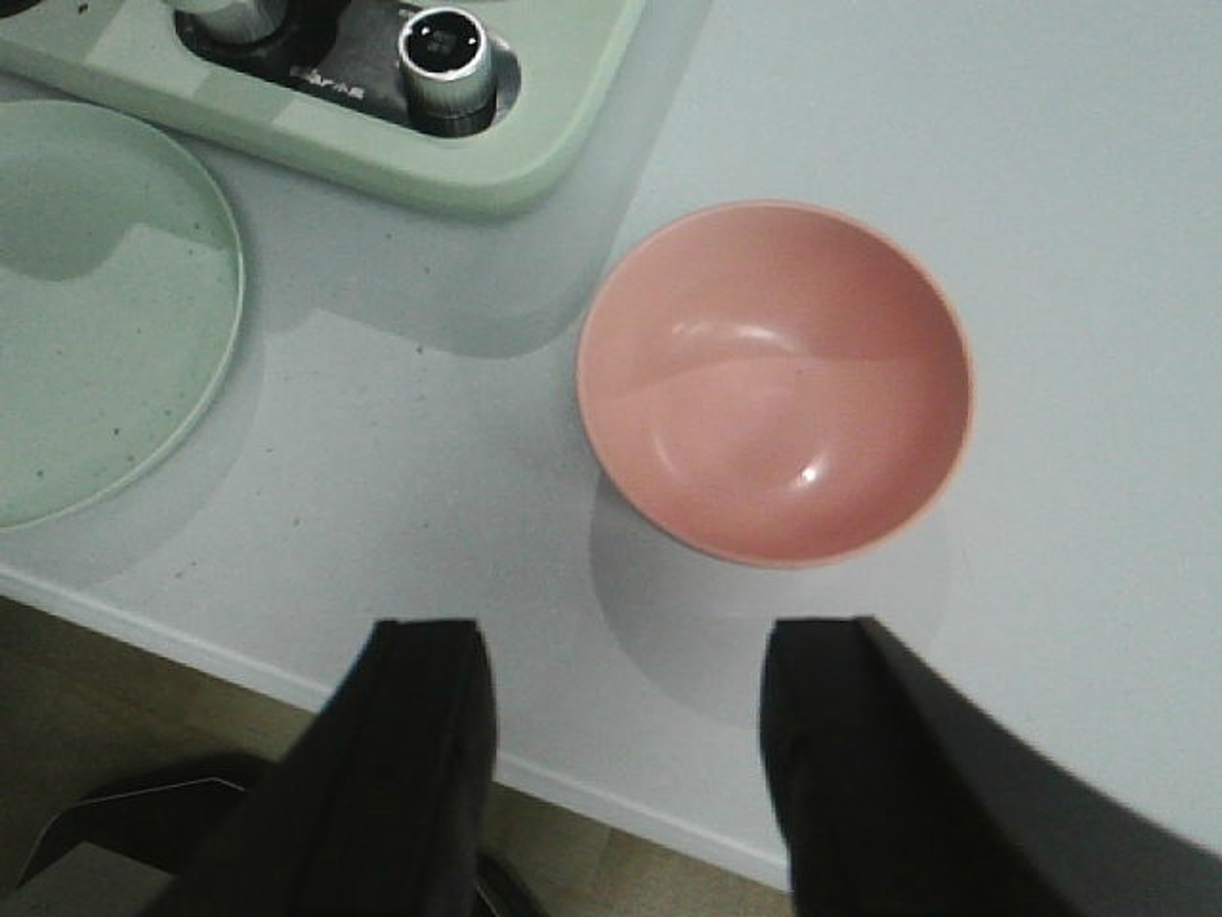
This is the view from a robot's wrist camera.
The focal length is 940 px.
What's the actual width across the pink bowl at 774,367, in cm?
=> Around 12.9 cm, I'd say.
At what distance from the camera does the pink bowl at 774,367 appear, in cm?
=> 36.6 cm.
